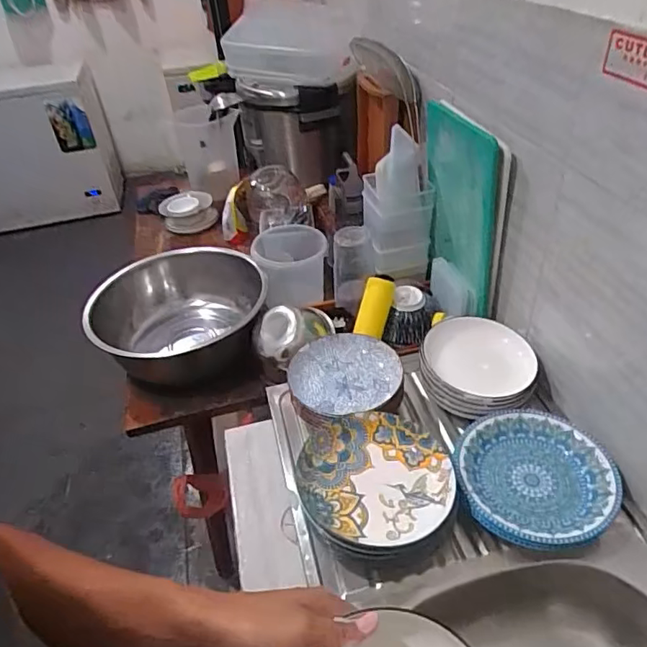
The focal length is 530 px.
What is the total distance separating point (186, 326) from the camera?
4.152 ft

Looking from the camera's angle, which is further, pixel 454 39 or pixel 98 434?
pixel 98 434

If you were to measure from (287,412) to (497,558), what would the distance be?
0.445 m

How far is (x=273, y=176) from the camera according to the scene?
1.431 m

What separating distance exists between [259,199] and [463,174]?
0.633 metres

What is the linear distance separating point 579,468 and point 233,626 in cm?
60.2

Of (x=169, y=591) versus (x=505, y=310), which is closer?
(x=169, y=591)

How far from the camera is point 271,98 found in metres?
1.491

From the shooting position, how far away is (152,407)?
107.5cm

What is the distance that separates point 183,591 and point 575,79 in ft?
2.545

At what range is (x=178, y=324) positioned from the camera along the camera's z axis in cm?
126.5

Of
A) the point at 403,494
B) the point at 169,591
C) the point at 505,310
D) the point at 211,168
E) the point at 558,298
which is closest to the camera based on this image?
the point at 169,591

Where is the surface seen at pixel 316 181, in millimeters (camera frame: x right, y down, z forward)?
(-21, -438, 1629)

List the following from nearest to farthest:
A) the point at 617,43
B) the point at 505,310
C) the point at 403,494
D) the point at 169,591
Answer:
the point at 169,591 → the point at 617,43 → the point at 403,494 → the point at 505,310

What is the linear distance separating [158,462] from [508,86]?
5.196ft

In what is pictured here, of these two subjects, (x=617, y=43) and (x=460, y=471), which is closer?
(x=617, y=43)

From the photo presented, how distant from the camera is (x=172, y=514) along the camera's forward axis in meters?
1.733

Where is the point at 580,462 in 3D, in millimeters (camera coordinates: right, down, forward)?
(390, 210, 802)

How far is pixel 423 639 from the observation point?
450 mm

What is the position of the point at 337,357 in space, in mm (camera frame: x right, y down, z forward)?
(26, 64, 983)

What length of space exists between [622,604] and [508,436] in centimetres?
26.3

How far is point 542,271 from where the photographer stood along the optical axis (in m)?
0.912

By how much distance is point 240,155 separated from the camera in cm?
169.3
